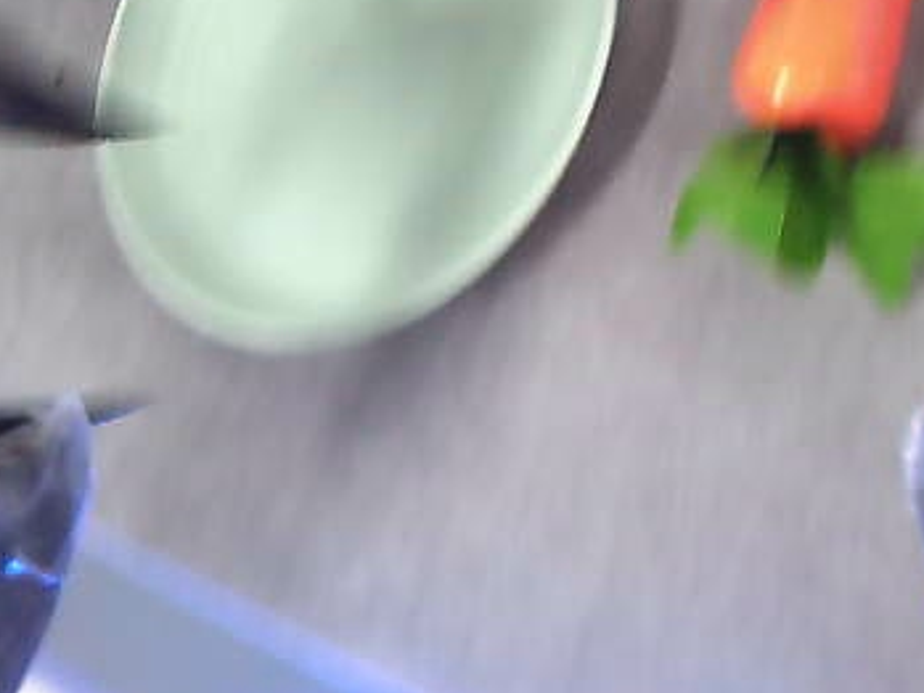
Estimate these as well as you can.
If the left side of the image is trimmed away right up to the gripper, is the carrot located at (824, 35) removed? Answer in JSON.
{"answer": "no"}
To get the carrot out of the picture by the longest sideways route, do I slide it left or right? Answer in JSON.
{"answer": "left"}
